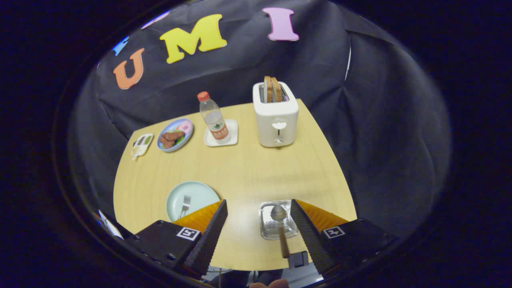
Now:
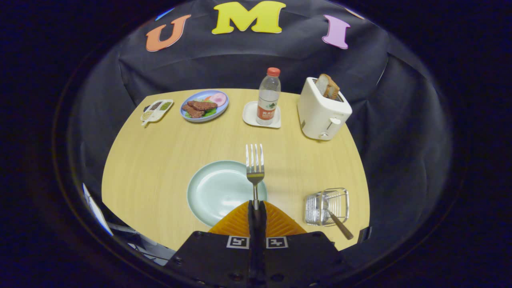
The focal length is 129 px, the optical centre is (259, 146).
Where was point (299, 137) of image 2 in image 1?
[257, 148]
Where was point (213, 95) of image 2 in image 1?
[181, 124]
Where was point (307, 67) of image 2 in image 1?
[264, 72]
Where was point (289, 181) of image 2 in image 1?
[247, 194]
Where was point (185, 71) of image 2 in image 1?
[157, 104]
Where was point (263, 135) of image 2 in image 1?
[222, 154]
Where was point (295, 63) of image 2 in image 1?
[250, 72]
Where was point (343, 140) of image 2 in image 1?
[311, 140]
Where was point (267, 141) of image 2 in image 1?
[225, 159]
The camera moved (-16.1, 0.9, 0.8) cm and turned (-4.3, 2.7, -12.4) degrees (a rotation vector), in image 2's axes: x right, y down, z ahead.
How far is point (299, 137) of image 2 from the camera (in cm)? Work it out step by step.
Match in image 1: (257, 148)
Lens distortion: small
With the camera's turn undone = (257, 148) rotated by (4.3, -2.7, 12.4) degrees = (252, 137)
Shift in x = 252 - 299 = -47 px
Pixels from centre = 252 - 259 = -7 px
Depth = (focal length × move right - pixels from centre × move ahead) / shift = (129 × (-16.1) - (-7) × 0.8) / (-47) = (-2076.9 - (-5.6)) / (-47) = -2071.3 / (-47) = 44.1 cm
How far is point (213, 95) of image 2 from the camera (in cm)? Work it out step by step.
Match in image 1: (181, 124)
Lens distortion: too large to triangulate
Estimated depth ≈ 49.4 cm
